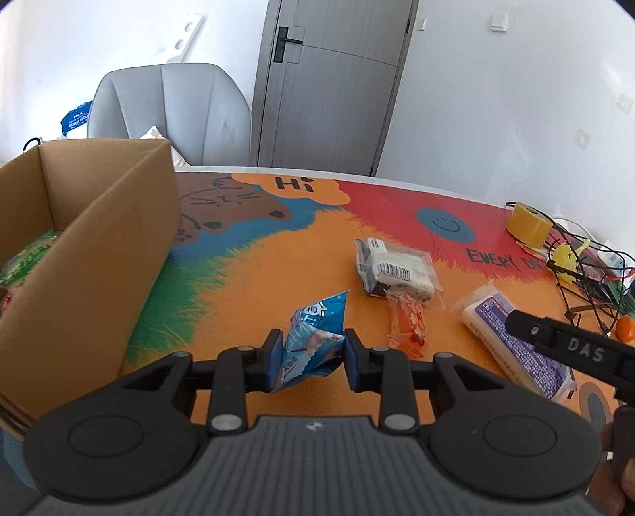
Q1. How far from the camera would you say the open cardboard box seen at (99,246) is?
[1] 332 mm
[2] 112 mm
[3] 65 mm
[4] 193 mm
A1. 2

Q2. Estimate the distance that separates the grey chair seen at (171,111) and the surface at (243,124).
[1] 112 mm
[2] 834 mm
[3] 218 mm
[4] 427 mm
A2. 3

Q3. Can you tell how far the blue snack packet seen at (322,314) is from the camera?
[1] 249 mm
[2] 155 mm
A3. 2

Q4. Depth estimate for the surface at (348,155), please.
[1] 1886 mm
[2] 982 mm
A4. 1

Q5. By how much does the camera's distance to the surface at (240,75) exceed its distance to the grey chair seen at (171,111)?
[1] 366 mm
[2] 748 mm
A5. 2

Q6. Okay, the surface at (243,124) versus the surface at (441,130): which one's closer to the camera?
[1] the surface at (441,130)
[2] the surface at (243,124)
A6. 2

